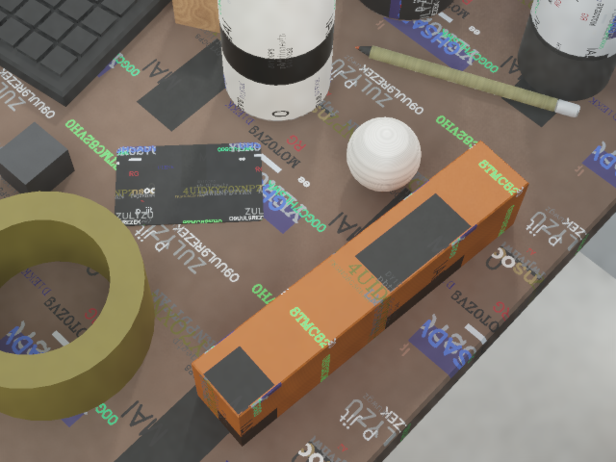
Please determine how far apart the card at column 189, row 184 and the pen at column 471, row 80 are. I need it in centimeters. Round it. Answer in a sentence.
I'd say 19 centimetres.
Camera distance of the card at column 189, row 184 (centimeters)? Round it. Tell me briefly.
About 62 centimetres.
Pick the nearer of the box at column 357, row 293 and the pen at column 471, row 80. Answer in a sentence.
It's the box.
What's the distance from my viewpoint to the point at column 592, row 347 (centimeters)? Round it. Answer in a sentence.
The depth is 145 centimetres.
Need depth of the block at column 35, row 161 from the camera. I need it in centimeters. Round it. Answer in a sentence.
The block at column 35, row 161 sits about 60 centimetres away.
